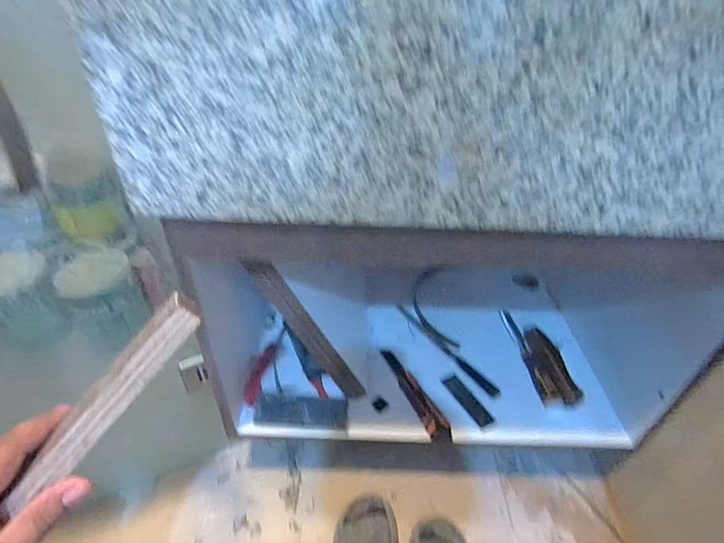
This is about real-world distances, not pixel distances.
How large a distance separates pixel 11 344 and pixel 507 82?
132.7 cm

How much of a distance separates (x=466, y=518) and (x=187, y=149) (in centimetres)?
81.3

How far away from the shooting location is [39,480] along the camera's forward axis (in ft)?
0.902

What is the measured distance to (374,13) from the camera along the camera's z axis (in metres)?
0.321

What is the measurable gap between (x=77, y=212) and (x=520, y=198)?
3.641ft

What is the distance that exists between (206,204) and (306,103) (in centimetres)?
15.2

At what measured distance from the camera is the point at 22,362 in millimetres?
1097

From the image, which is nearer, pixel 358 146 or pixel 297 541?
pixel 358 146

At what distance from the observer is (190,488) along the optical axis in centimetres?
84.7

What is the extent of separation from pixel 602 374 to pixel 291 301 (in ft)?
2.153

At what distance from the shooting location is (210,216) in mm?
438

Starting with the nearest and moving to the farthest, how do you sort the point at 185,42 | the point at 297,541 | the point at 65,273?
the point at 185,42, the point at 297,541, the point at 65,273

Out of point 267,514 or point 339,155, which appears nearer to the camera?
point 339,155

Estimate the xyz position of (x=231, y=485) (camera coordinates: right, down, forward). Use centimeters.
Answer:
(-27.2, 44.7, 85.2)

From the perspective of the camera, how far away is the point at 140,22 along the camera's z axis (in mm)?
326

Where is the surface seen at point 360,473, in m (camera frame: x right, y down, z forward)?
(-0.002, 0.427, 0.861)

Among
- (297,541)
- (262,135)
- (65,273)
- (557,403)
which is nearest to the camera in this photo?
(262,135)

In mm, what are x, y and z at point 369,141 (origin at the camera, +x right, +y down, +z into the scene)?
(7, -123, 386)

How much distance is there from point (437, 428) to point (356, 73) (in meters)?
0.653

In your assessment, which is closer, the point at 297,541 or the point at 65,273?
the point at 297,541

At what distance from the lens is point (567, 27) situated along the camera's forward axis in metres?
0.327

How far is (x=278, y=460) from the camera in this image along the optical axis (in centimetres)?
89.4

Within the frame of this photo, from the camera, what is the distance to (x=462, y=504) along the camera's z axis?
811 mm
